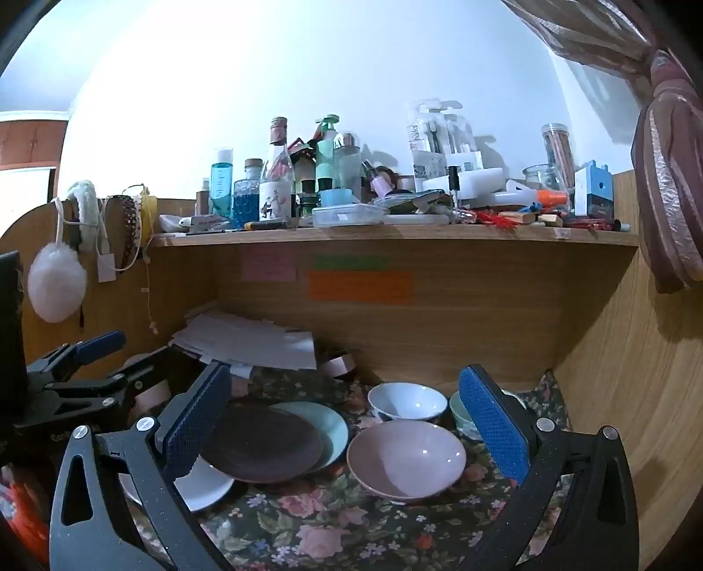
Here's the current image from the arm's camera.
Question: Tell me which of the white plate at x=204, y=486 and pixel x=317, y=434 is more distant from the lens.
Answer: pixel x=317, y=434

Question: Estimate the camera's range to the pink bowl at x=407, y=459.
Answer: 13.5 in

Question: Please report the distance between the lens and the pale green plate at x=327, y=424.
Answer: 17.5 in

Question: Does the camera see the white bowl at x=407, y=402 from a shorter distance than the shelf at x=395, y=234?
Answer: no

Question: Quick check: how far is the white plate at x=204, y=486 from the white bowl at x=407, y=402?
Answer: 15.5 in

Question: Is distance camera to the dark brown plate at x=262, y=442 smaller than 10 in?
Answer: no

